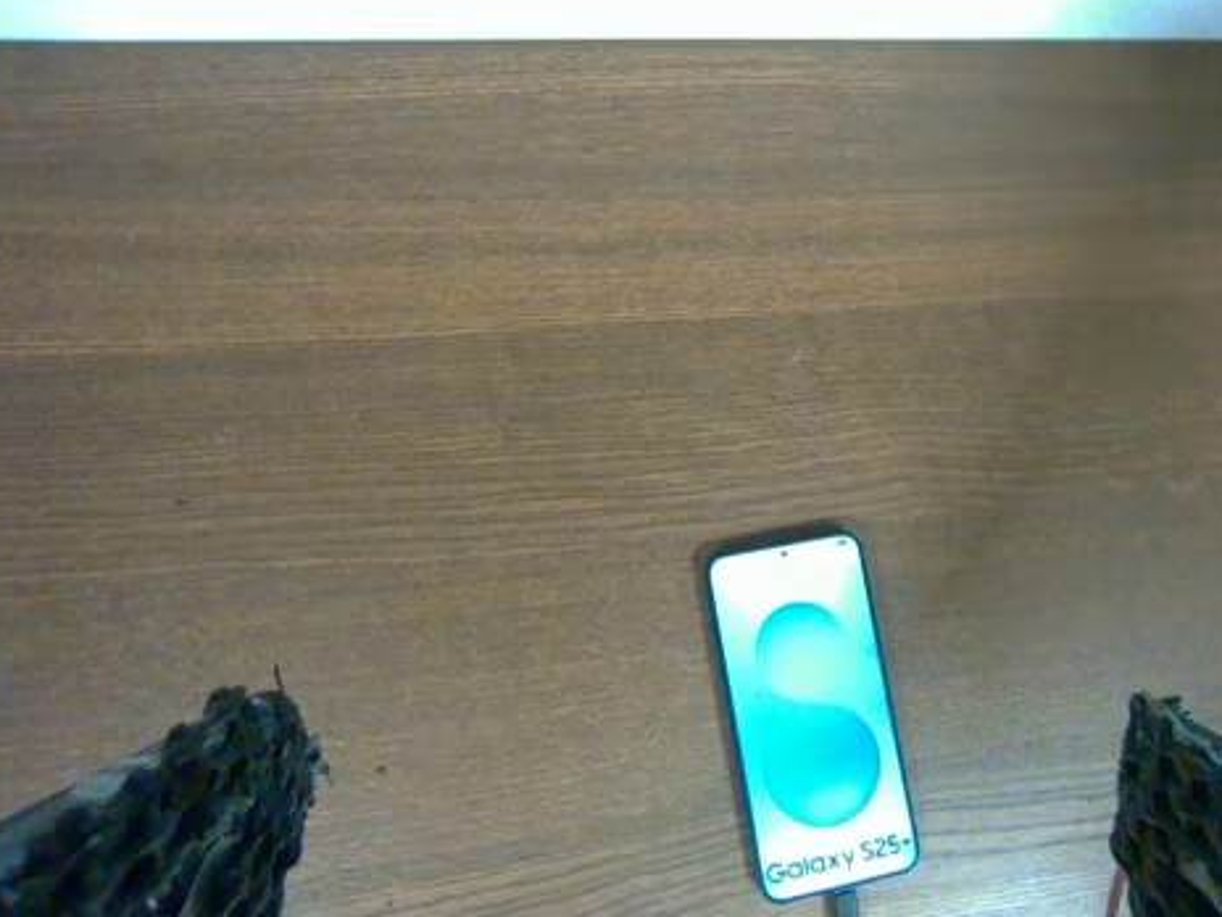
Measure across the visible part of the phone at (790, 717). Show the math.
Actual span ≈ 7.3 cm
Edges: (735, 727), (887, 700)
Span in pixels = √((887 - 735)² + (727 - 700)²) = 154 px
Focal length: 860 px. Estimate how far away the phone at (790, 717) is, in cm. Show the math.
Depth = focal length · actual span / span in pixels = 860 · 7.3 / 154 = 40.8 cm
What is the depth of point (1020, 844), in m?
0.411
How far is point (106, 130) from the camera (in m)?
0.390
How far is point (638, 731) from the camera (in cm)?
39.0
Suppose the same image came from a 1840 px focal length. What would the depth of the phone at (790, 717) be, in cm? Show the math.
Depth = focal length · actual span / span in pixels = 1840 · 7.3 / 154 = 87.2 cm
